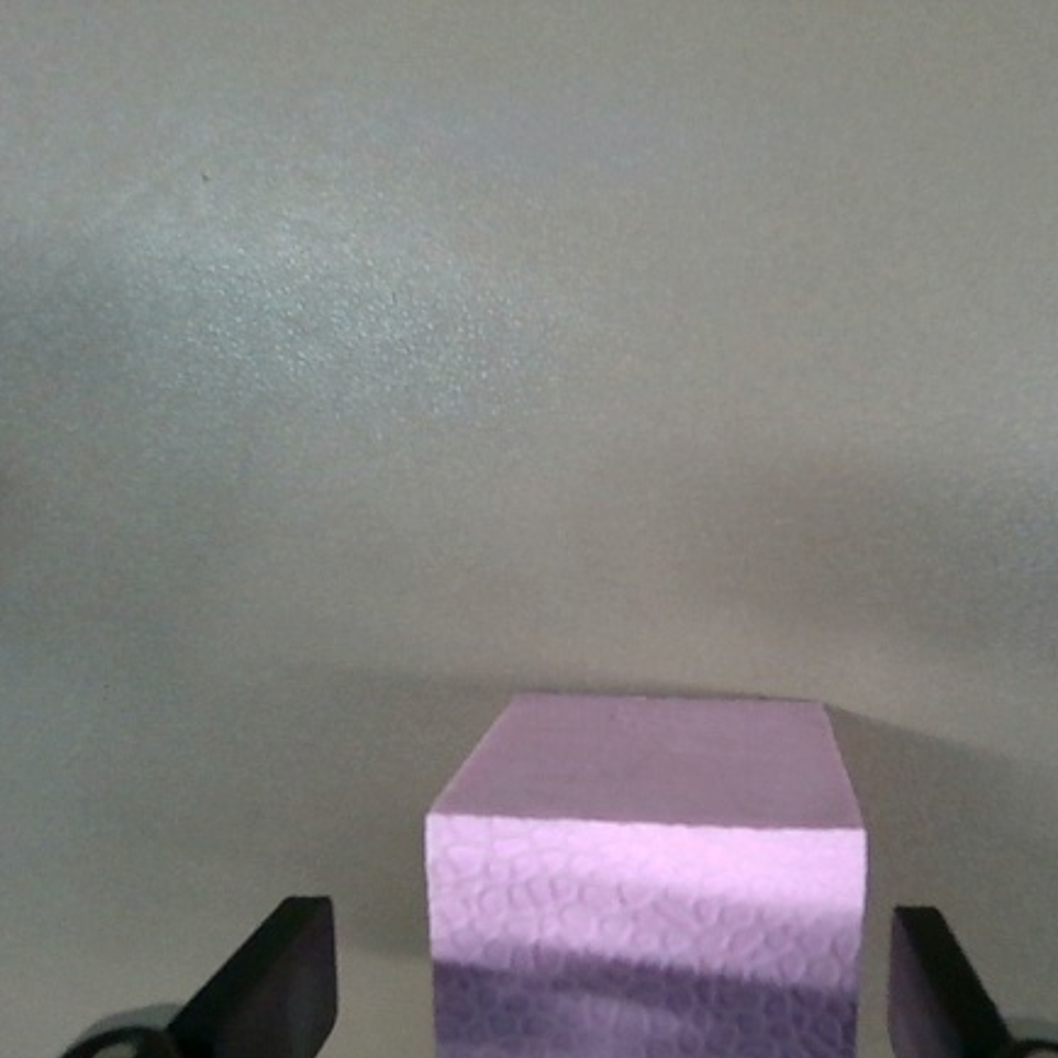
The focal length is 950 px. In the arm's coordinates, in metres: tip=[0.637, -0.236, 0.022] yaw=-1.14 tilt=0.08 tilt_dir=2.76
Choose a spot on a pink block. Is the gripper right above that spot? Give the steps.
Pink block: pixel (642, 939)
Going straight down, the gripper lands at: (613, 952)
Offset right in the image ≈ 0.009 m
Offset up in the image ≈ 0.021 m
Image right, in the arm's axes = (cos(yaw), sin(yaw)) = (cos(-1.14), sin(-1.14)) = (0.418, -0.909)
Image up, in the arm's axes = (-sin(yaw), cos(yaw)) = (0.909, 0.418)
Move = offset right × image right + offset up × image up = 0.009 × (0.418, -0.909) + 0.021 × (0.909, 0.418) = (0.023, 0.001) m
New position = tip + move = (0.637, -0.236) + (0.023, 0.001) = (0.660, -0.235) m
Length of the move = √(0.023² + 0.001²) = 0.023 m
Lined up (within 0.02 m)? 0.023 ≥ 0.02, so no
